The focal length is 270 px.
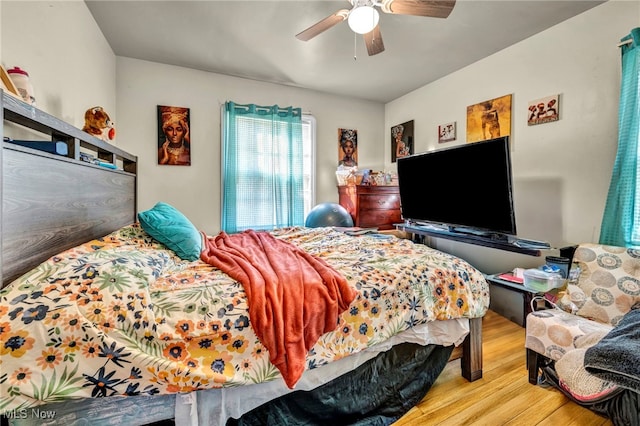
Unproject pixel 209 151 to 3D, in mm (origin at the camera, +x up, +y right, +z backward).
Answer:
(742, -1333, -3236)

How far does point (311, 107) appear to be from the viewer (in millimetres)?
3734

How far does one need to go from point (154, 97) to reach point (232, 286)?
2849 millimetres

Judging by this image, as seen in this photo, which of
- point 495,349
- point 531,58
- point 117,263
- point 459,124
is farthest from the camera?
point 459,124

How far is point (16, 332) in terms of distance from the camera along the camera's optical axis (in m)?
0.74

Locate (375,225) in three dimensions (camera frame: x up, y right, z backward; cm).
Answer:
(-17, 75, -363)

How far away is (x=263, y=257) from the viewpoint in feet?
4.88

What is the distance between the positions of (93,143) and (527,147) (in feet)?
11.2

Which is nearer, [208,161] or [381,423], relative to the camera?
[381,423]

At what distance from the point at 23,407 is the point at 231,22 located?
2606mm

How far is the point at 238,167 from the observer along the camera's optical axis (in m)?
3.29

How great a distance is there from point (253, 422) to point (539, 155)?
298 cm

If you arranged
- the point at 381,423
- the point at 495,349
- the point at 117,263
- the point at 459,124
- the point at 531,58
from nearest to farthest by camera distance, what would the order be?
the point at 117,263, the point at 381,423, the point at 495,349, the point at 531,58, the point at 459,124

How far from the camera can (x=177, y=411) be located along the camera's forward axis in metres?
0.95

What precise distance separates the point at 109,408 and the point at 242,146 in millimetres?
2834

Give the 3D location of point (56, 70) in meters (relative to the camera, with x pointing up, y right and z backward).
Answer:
(0.88, -1.64, -1.67)

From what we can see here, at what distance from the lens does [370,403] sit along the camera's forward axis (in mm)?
1345

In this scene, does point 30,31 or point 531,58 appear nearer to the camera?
point 30,31

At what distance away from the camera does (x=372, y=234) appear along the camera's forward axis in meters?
2.45

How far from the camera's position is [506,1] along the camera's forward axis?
78.7 inches

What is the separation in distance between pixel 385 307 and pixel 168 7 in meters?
2.63

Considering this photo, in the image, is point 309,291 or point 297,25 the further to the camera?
point 297,25

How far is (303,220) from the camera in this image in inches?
144
